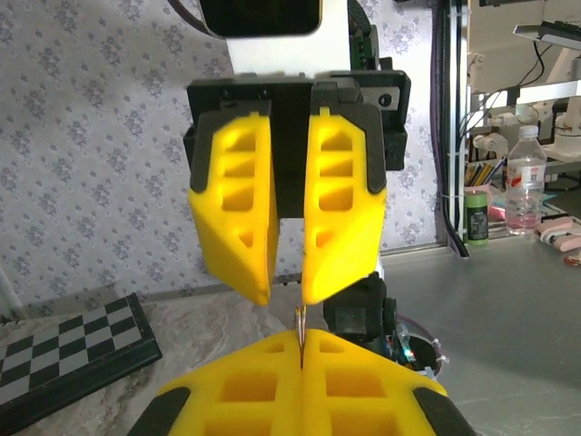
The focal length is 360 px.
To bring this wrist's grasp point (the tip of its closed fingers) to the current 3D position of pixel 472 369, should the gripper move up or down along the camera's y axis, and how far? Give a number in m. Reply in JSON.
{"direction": "down", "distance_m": 0.166}

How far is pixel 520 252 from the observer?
27.70 inches

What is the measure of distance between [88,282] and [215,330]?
1.267ft

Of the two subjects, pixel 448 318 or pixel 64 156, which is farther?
pixel 64 156

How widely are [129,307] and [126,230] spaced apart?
184 millimetres

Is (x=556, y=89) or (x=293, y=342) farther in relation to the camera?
(x=556, y=89)

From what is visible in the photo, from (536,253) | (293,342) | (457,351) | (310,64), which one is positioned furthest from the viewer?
(536,253)

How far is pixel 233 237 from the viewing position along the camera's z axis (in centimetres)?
10.4

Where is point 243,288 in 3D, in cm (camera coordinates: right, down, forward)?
(-1.5, 2.1, 10.7)

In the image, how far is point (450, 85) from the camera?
2.073ft

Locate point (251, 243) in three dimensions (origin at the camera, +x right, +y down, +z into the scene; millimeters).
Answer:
(-13, 7, 105)

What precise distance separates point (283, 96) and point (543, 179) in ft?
2.506

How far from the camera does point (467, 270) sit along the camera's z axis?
0.680 m

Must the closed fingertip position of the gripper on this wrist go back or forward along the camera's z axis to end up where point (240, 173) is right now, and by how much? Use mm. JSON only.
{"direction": "forward", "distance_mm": 28}

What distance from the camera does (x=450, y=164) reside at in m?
0.689

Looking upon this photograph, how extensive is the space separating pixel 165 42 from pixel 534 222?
816 millimetres

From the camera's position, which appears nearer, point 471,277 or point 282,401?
point 282,401

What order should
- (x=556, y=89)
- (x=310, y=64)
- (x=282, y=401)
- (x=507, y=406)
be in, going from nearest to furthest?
(x=282, y=401) < (x=310, y=64) < (x=507, y=406) < (x=556, y=89)

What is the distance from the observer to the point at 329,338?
8.4 cm

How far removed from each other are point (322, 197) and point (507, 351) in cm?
51.0

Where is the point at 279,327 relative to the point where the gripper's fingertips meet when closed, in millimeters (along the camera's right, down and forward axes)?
(-28, 152, 518)

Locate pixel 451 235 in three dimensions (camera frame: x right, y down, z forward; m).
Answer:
(0.326, 0.035, 0.739)

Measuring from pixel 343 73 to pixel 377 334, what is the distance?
1.122 ft

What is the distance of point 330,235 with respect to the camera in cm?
10.4

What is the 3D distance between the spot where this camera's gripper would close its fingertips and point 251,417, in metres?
0.036

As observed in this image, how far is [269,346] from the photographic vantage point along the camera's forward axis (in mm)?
81

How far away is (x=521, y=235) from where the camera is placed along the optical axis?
75.9 cm
